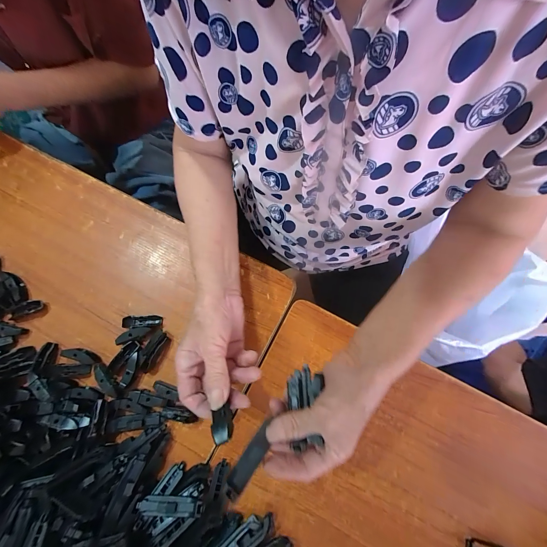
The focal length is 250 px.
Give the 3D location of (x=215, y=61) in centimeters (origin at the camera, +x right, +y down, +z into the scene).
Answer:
(-4.9, -18.2, 21.7)

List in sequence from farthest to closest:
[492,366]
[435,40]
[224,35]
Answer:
1. [492,366]
2. [224,35]
3. [435,40]

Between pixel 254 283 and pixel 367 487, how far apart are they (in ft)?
0.967

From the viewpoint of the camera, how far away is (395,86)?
169 mm

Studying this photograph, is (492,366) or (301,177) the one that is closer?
(301,177)

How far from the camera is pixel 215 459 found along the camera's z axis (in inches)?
12.73

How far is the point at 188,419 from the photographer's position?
324mm

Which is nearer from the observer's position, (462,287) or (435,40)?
(435,40)

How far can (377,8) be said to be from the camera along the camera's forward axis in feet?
0.462

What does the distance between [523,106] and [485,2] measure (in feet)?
0.255

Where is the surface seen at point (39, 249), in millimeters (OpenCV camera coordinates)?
(-368, -37, 398)

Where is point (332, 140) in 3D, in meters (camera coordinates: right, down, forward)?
(0.051, -0.114, 0.217)

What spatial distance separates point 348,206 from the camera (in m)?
0.279

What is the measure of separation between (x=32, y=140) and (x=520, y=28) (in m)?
0.904

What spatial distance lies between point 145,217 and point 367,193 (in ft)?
1.083

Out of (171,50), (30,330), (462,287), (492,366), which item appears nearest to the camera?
(171,50)

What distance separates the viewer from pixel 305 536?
0.999 ft

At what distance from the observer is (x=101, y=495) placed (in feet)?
0.912

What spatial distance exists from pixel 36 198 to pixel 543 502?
82.9 centimetres

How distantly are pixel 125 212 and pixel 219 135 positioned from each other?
20.2cm

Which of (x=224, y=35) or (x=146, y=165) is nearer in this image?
(x=224, y=35)

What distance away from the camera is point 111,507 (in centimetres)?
27.6

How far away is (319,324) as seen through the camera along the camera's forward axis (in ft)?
1.161
